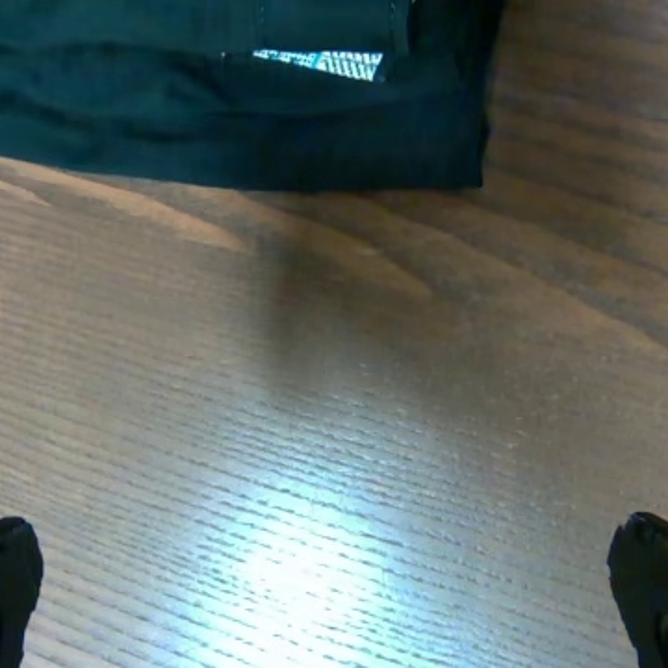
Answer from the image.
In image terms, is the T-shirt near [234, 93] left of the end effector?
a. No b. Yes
b
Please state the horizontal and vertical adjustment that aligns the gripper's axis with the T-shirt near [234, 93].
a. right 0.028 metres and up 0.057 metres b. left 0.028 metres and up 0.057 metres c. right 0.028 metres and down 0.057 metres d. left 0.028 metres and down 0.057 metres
b
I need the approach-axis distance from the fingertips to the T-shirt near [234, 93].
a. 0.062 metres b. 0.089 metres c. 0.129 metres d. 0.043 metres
c
